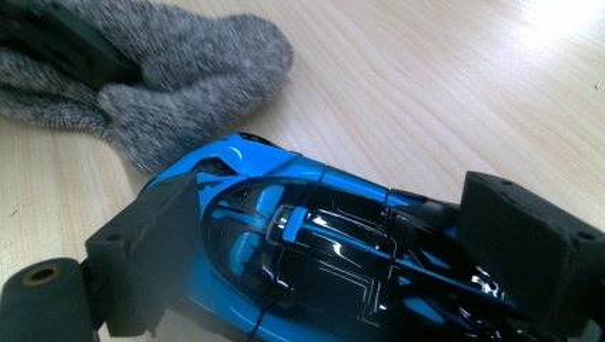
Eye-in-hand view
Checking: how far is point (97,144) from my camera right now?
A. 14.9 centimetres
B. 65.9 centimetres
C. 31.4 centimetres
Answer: A
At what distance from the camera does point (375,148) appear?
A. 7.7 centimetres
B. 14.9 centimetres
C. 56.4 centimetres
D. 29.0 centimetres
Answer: B
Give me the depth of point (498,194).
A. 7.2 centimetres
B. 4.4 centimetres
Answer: A
